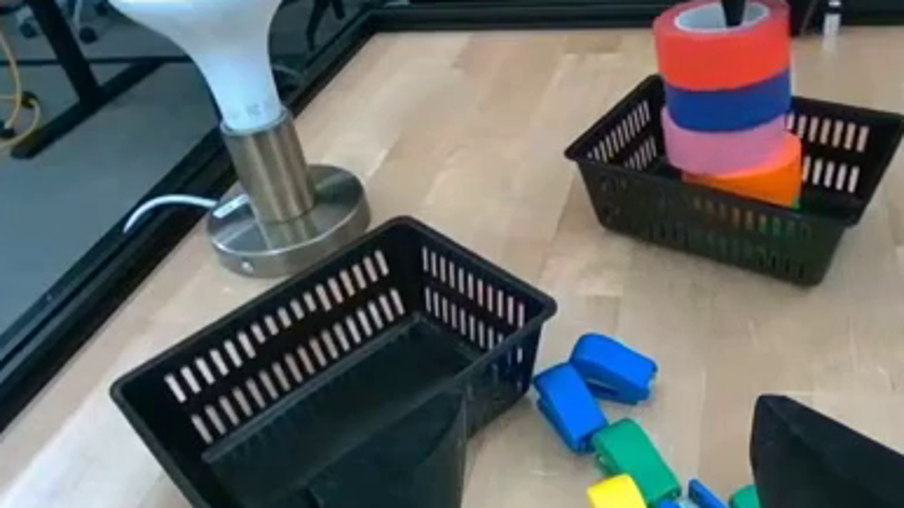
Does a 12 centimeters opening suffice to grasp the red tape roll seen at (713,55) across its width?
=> Yes.
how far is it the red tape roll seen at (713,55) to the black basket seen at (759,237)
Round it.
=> Approximately 10 centimeters.
